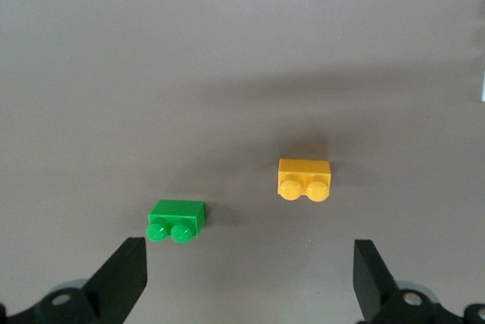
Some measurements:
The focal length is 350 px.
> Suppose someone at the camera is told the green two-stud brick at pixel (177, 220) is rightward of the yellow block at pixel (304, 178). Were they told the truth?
No.
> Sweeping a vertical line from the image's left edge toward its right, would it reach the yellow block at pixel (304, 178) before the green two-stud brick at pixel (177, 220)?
No.
